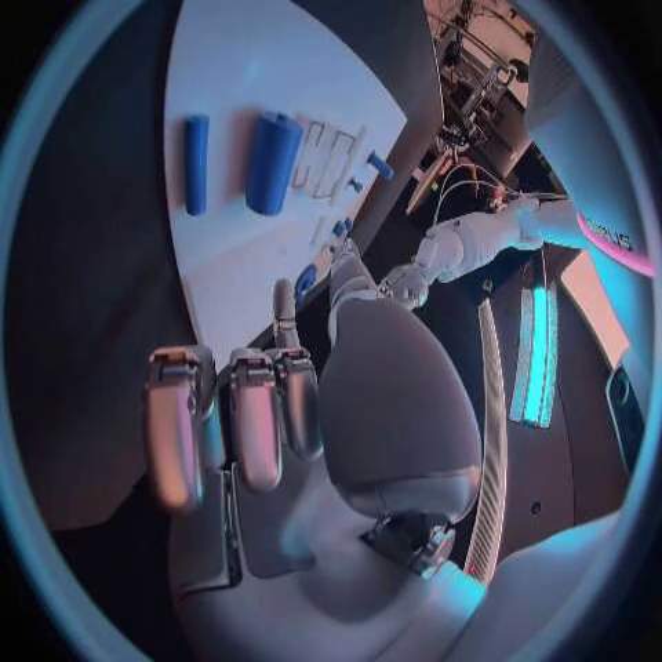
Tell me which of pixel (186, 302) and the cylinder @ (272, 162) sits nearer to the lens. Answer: The cylinder @ (272, 162).
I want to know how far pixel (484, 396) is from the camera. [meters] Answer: 1.686 meters.
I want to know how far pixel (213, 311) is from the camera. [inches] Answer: 7.6 inches.
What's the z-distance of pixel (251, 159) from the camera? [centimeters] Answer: 10.9 centimeters.
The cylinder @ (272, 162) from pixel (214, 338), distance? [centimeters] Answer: 20.1 centimeters.
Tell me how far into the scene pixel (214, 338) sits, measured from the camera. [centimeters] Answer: 23.0 centimeters.
